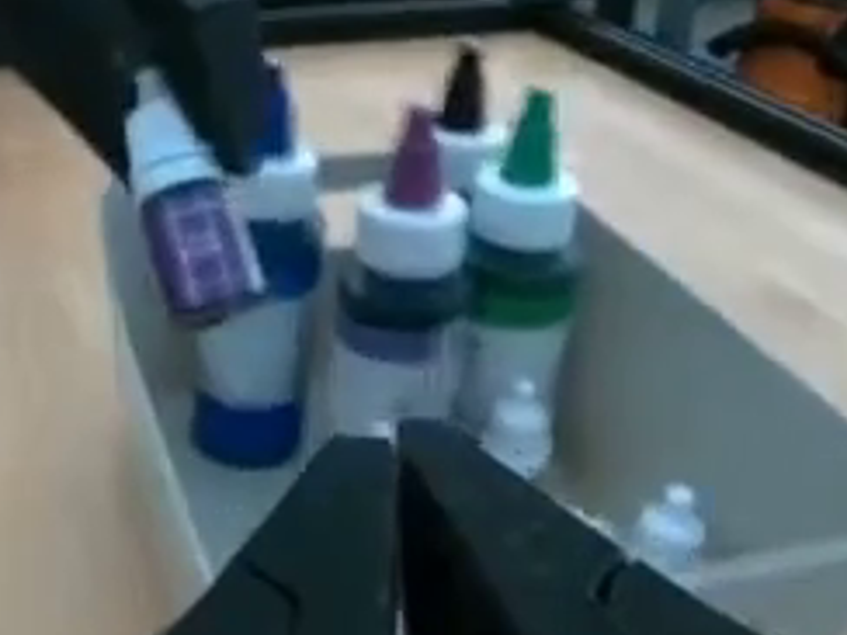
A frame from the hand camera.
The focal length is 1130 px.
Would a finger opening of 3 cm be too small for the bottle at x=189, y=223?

No.

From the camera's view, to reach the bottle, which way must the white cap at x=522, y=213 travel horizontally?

Left.

